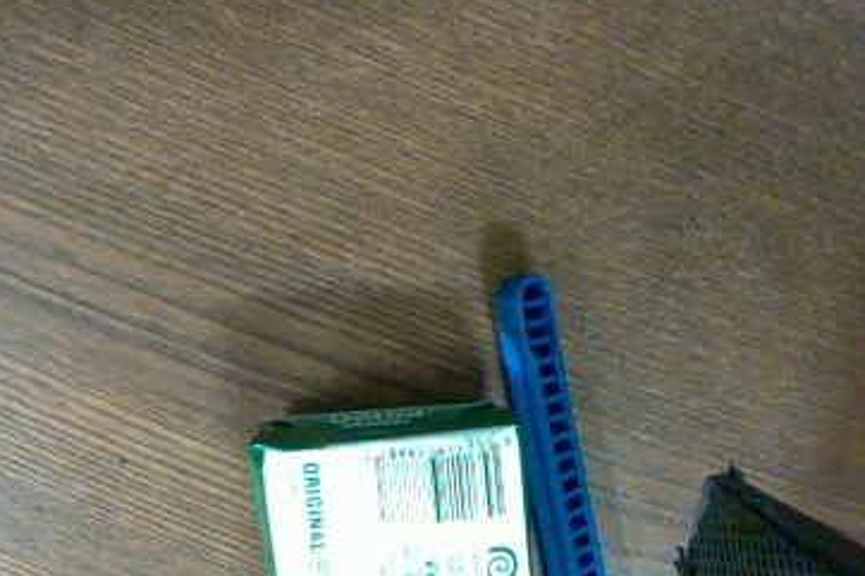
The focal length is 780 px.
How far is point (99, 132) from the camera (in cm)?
18.1
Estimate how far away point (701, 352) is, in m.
0.182
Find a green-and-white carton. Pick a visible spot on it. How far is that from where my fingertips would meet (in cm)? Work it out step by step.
Where the fingertips would meet: pixel (314, 522), depth ≈ 9.5 cm
Green-and-white carton: pixel (393, 500), depth ≈ 15.4 cm
Forward = object depth - fingertip depth = 15.4 - 9.5 = 5.9 cm
Right of the fingertips ≈ 1.5 cm
Down from the fingertips ≈ 1.7 cm
Total distance = √(forward² + right² + down²) = √(5.9² + 1.5² + 1.7²) = 6.3 cm
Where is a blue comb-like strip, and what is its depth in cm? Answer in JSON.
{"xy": [524, 295], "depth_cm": 17.4}
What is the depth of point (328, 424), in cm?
16.7
